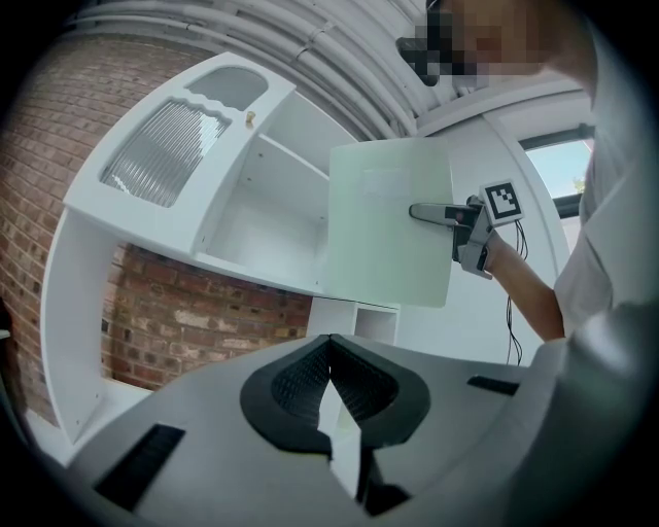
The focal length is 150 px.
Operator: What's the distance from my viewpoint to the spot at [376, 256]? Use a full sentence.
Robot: The spot at [376, 256] sits 29.3cm from the camera.
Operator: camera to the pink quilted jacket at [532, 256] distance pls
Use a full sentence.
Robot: I can't see the pink quilted jacket here.
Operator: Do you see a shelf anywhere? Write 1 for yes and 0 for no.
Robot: 1
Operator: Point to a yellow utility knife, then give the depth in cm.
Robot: I don't see any yellow utility knife in this image.
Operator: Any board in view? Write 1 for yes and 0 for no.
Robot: 1
